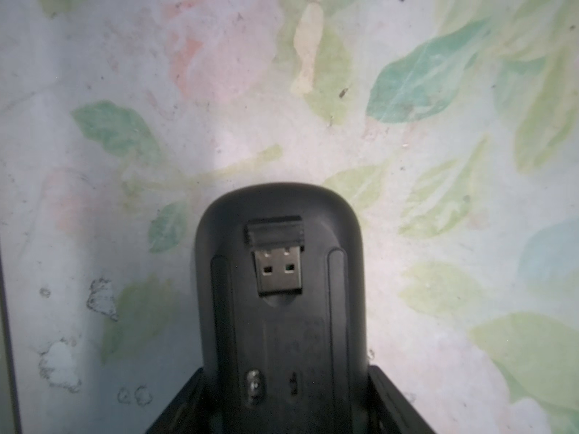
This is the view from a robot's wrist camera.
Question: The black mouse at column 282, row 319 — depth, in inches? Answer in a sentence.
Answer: The estimated depth of the black mouse at column 282, row 319 from the camera is 2.8 in.

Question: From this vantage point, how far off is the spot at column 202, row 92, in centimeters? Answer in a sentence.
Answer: Looking through the camera, the spot at column 202, row 92 is about 9.3 cm away.

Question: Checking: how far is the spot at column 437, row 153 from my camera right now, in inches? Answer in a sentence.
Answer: The distance between the lens and the spot at column 437, row 153 is 3.6 in.

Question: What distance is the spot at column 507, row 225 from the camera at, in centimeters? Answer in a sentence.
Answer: Relative to the camera, the spot at column 507, row 225 sits at a depth of 9.0 cm.

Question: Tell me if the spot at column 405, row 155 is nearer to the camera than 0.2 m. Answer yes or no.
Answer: yes

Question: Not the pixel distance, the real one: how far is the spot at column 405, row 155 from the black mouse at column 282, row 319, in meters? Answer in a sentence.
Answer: The estimated distance from the black mouse at column 282, row 319 to the spot at column 405, row 155 is 0.070 m.

